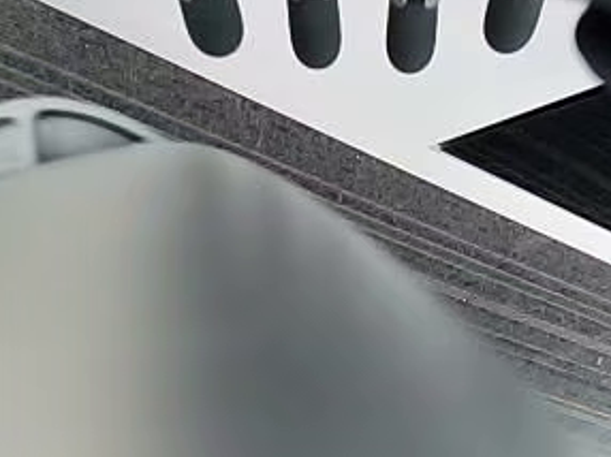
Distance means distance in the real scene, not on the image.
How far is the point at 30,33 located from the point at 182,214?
501mm

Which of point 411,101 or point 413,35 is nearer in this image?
point 413,35

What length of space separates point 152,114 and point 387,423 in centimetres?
54.1

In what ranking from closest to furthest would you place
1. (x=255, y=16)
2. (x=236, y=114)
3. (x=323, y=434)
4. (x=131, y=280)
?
1. (x=323, y=434)
2. (x=131, y=280)
3. (x=255, y=16)
4. (x=236, y=114)

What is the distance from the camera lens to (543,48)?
37.4cm

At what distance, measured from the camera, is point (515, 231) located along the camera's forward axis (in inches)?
28.41

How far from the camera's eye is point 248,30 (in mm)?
516

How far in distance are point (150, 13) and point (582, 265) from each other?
51.6 centimetres

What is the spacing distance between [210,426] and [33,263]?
0.062 meters

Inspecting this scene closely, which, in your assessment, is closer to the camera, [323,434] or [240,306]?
[323,434]

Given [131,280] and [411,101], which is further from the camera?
[411,101]

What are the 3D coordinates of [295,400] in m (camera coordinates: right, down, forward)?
(-0.002, 0.033, 0.126)

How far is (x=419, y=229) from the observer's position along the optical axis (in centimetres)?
69.4

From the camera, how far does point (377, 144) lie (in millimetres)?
633

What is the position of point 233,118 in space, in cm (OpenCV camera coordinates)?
(-6.4, -10.1, 65.8)

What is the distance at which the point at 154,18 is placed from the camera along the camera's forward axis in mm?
560

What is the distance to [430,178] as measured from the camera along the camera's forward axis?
0.671 metres

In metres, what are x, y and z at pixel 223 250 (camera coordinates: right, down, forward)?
(-0.022, 0.006, 0.185)

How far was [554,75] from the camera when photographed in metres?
0.394

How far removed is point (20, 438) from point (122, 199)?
0.093m

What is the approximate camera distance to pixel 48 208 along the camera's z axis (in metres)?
0.178

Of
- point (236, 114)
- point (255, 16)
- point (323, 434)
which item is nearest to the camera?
point (323, 434)

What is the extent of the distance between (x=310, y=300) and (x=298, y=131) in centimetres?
49.3
